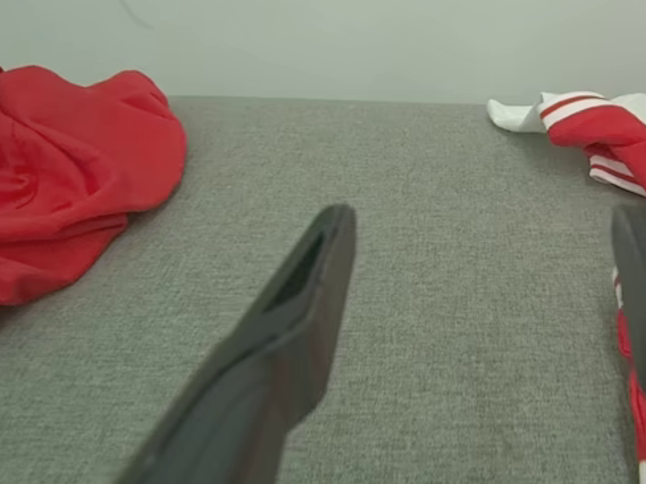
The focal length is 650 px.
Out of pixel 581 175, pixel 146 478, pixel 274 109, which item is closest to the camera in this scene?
pixel 146 478

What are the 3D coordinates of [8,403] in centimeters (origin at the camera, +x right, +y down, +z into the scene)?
(-10.8, 5.6, 25.3)

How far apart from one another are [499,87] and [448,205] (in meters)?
0.335

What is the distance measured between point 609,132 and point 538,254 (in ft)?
0.270

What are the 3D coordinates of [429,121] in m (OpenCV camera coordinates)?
(0.070, -0.081, 0.419)

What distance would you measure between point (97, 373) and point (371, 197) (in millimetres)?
147

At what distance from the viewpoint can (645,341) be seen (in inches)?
3.24

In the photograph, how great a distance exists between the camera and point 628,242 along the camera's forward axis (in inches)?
3.66

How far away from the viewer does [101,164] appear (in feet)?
1.074

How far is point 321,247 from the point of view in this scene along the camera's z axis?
0.335 ft

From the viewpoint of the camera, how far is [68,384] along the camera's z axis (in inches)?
10.09

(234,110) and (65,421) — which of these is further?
(234,110)

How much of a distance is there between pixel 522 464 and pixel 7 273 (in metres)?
0.208

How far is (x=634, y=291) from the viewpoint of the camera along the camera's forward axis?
0.291 feet

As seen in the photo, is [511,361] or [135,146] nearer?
[511,361]

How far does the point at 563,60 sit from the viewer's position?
582mm

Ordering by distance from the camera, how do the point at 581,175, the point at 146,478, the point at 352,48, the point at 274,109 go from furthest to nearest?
the point at 352,48 → the point at 274,109 → the point at 581,175 → the point at 146,478

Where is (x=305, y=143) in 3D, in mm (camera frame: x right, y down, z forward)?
(-10, -61, 398)

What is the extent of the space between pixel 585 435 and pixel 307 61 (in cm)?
50.1

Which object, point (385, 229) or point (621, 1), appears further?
point (621, 1)

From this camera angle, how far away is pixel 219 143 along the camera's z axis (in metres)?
0.412

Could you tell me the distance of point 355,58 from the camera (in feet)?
2.035

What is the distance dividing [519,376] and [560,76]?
0.450m
